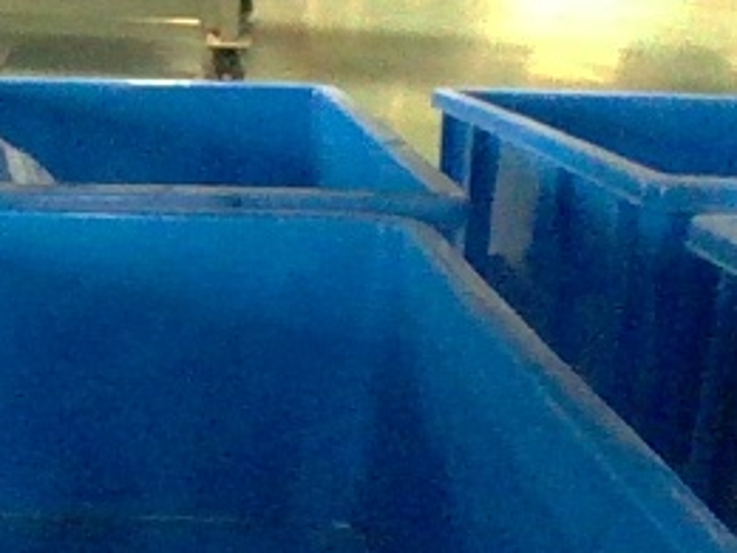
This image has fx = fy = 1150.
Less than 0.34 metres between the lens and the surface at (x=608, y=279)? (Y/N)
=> N
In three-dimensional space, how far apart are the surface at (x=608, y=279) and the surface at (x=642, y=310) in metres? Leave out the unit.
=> 0.047
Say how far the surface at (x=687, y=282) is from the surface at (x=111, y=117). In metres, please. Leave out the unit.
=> 0.530
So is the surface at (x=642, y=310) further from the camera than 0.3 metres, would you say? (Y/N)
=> Y
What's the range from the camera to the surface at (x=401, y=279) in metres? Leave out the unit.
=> 0.506
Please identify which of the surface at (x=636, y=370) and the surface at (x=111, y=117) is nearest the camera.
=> surface at (x=636, y=370)
